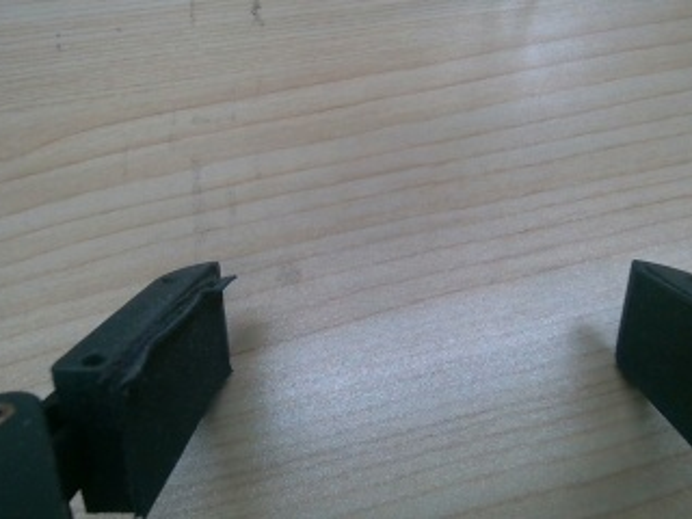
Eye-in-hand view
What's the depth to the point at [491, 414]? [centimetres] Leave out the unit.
9.9
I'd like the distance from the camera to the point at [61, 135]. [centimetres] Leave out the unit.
14.1
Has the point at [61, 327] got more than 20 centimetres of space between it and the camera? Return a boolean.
False
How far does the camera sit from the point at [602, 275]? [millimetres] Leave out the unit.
111
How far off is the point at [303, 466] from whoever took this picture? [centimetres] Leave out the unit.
9.7
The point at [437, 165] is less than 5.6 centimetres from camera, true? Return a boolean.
False
